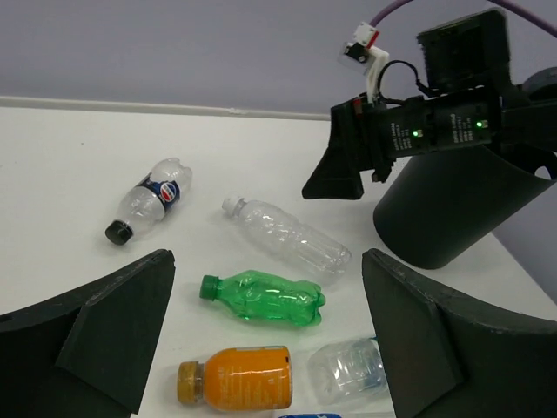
**Which would hide a smaller part of the camera image when carried close to the lens, the bottle located at (x=148, y=202) or the cap located at (x=118, y=232)?**
The cap

**Claim one: the cap located at (x=118, y=232) is bigger than the bottle located at (x=148, y=202). Claim two: the bottle located at (x=148, y=202) is bigger than the cap located at (x=118, y=232). Which claim is false, claim two or claim one?**
Claim one

**To make the centring error on the cap located at (x=118, y=232) worse, should the camera be rotated right or left?**
Right

